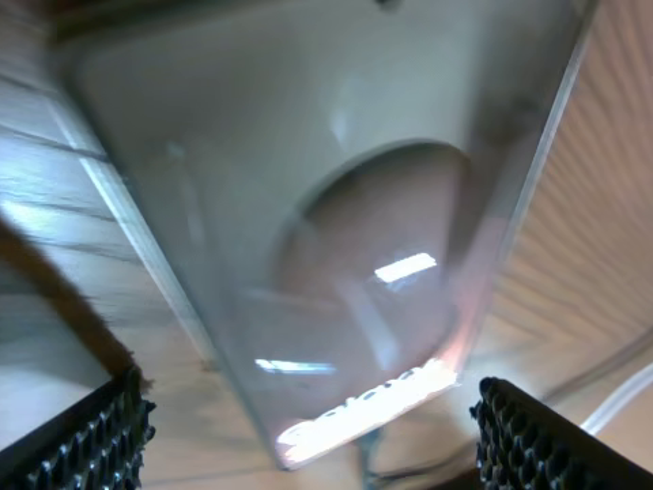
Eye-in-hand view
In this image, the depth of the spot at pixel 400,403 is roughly 19 cm.
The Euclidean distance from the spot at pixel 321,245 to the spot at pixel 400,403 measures 12 cm.
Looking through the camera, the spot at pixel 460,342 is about 18 cm away.
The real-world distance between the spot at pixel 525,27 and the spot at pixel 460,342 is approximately 13 cm.
